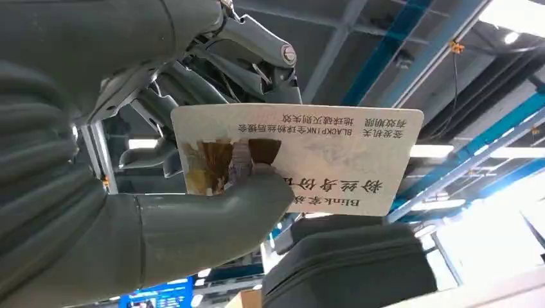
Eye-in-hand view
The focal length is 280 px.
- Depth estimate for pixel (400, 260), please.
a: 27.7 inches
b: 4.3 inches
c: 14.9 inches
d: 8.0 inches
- c
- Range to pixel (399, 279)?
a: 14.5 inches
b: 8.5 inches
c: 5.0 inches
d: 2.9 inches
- a
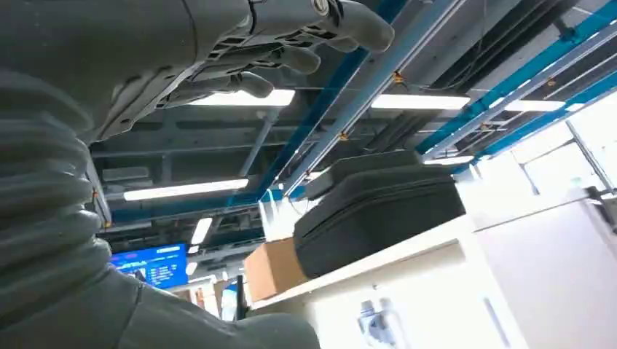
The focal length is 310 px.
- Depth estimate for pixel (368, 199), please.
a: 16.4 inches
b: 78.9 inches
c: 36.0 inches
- a
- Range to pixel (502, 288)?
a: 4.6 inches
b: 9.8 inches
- b
